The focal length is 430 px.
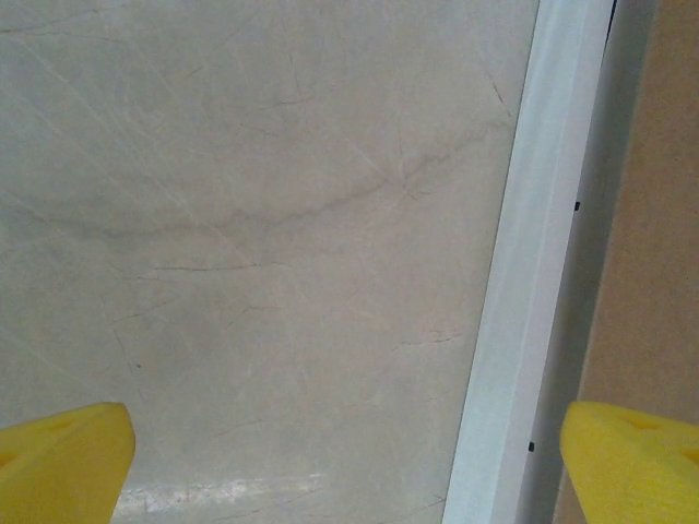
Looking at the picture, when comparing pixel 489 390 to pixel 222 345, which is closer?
pixel 222 345

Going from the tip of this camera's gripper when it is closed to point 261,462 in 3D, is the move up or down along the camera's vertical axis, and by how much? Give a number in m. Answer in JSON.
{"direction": "down", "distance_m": 0.037}

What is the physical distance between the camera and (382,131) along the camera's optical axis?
0.166 meters

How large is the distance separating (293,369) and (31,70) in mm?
118

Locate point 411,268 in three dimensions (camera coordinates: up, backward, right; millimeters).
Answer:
(-2, -180, 28)

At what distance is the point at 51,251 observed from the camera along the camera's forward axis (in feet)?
0.380

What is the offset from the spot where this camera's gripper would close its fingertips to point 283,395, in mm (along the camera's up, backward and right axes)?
(-13, -63, -23)

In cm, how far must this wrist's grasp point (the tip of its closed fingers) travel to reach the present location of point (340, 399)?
7.9

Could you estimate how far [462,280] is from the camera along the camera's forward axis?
0.641 ft

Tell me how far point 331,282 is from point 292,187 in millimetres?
38

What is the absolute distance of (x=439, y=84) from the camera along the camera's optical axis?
0.583 feet

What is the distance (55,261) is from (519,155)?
18.6 cm

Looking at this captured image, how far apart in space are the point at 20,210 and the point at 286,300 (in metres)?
0.081

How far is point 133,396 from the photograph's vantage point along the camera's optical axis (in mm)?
130

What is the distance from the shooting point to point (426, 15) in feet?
0.560

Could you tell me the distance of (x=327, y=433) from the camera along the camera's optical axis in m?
0.168

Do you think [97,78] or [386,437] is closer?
[97,78]

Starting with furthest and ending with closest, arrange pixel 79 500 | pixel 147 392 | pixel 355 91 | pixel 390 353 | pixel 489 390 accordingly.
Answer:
pixel 489 390 > pixel 390 353 > pixel 355 91 > pixel 147 392 > pixel 79 500

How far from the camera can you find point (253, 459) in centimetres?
15.2

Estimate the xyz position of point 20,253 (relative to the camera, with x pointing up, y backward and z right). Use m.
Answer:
(0.003, -0.112, -0.085)

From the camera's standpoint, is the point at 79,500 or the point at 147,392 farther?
the point at 147,392

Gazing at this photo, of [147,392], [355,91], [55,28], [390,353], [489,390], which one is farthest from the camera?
[489,390]

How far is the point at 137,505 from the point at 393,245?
12.7cm

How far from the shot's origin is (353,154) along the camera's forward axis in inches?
6.33

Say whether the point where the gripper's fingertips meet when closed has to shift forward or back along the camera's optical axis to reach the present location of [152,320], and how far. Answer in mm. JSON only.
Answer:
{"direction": "forward", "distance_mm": 38}

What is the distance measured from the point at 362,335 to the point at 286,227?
0.178 feet

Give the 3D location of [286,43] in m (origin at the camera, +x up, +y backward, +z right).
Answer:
(0.074, -0.142, -0.019)
